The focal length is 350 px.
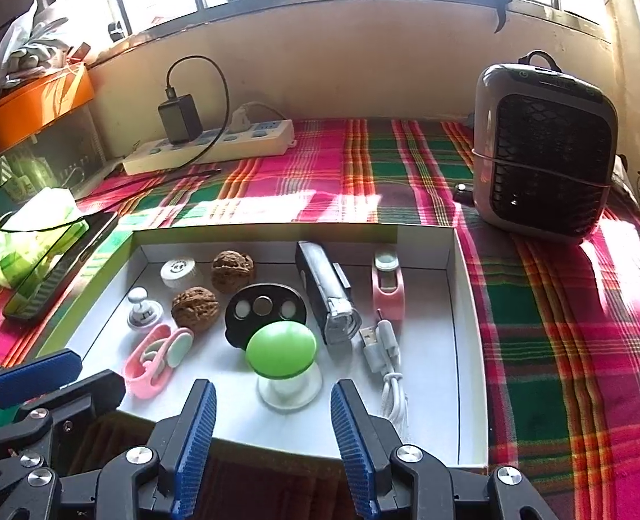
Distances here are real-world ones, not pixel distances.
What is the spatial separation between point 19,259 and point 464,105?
0.631 metres

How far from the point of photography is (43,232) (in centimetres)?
30.6

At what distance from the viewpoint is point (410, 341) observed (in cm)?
18.7

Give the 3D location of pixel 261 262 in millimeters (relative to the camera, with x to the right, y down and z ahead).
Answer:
(-43, 2, 252)

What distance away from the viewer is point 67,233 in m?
0.334

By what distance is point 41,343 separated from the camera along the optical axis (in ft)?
0.695

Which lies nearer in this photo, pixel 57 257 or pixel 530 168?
pixel 530 168

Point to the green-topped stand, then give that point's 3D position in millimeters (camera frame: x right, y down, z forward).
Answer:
(279, 349), at (-18, 40, 152)

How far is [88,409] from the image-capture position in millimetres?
103

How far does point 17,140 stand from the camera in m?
0.343

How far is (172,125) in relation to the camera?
1.424 ft

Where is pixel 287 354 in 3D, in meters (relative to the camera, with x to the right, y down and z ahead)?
(-0.014, 0.042, 0.150)

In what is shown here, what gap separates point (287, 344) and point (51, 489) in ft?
0.382

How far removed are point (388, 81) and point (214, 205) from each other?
0.331 meters

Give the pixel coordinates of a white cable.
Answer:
[385, 363]

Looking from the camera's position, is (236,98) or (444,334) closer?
(444,334)

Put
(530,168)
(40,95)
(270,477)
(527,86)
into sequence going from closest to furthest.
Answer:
(270,477) < (527,86) < (530,168) < (40,95)

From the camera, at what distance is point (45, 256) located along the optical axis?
0.300 metres

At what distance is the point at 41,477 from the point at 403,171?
0.375 meters
